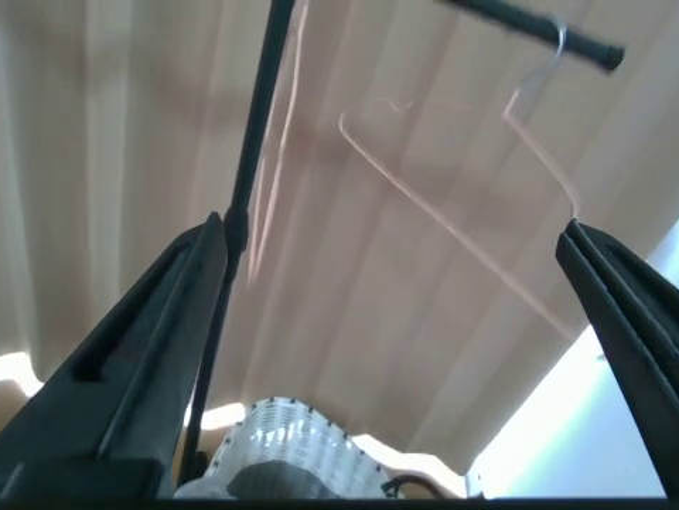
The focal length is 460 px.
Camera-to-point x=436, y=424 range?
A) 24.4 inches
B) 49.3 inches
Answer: B
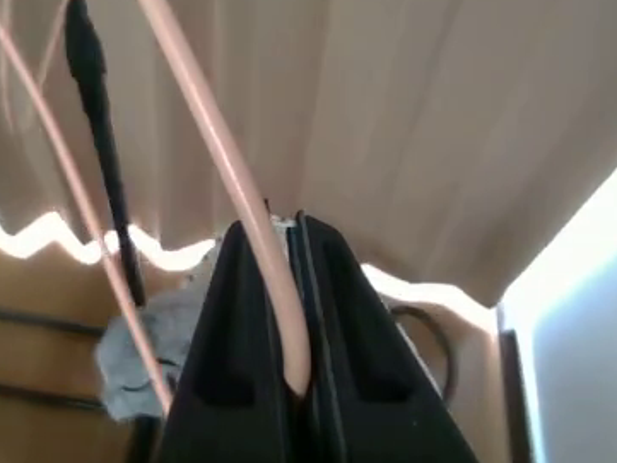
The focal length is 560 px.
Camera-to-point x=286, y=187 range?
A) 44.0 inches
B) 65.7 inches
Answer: A
